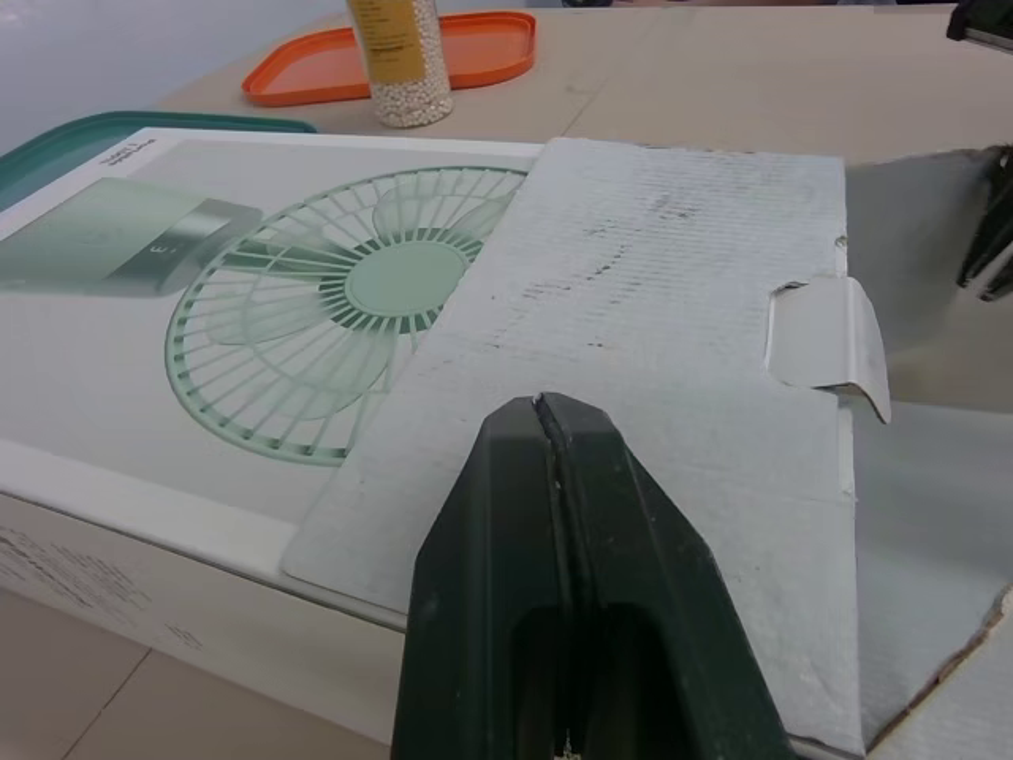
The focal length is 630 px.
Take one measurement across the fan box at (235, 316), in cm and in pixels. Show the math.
True size: about 16.7 cm
Endpoints: (152, 644), (281, 135)
Size in pixels = sqrt((281 - 152)^2 + (644 - 135)^2) = 525 px
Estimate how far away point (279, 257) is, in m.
0.165
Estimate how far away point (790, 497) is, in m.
0.094
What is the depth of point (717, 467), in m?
0.100
